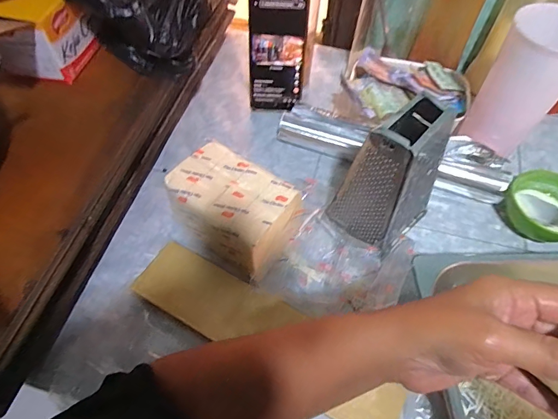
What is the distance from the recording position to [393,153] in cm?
35.3

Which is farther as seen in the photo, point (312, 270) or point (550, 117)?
point (550, 117)

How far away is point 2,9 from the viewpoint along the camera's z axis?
0.465 meters

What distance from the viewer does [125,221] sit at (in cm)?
47.5

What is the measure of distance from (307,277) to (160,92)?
29.5 centimetres

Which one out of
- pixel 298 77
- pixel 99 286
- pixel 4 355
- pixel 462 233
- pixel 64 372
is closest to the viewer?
pixel 4 355

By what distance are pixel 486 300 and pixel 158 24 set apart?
1.481ft

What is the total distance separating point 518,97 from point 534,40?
0.065 m

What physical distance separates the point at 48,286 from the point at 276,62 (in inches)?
15.57

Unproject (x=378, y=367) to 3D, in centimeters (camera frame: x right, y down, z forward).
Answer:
(6.3, 10.0, 24.2)

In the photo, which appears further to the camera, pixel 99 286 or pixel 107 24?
pixel 107 24

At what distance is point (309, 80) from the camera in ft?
2.073

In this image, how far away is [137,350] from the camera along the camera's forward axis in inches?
15.14

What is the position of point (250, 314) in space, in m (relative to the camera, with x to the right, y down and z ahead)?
(-0.030, 0.109, 0.397)

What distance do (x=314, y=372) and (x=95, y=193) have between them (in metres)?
0.289

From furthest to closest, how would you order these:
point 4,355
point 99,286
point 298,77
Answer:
1. point 298,77
2. point 99,286
3. point 4,355

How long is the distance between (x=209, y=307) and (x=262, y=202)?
4.92 inches

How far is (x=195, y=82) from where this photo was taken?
1.913ft

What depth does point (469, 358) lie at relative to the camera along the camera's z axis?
21.0 cm

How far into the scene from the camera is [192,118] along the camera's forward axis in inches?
22.86

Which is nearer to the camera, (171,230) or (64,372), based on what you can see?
(64,372)

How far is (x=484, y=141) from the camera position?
0.493m

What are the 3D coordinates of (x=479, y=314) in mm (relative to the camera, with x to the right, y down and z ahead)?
(110, 58, 214)
